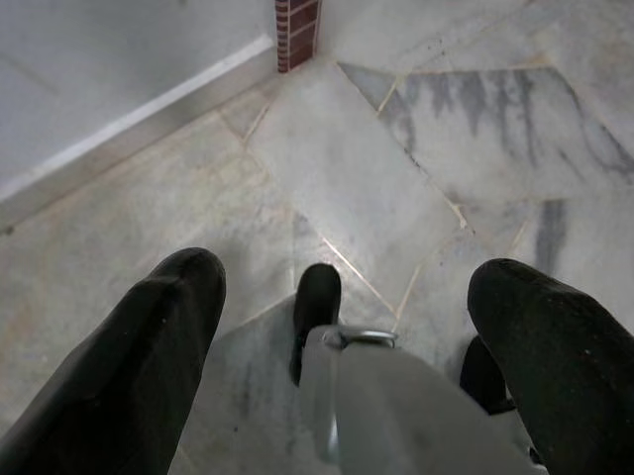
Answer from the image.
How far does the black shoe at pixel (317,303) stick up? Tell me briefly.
Its top is 5.2 centimetres up.
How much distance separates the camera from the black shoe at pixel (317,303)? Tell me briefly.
Around 60.6 centimetres.
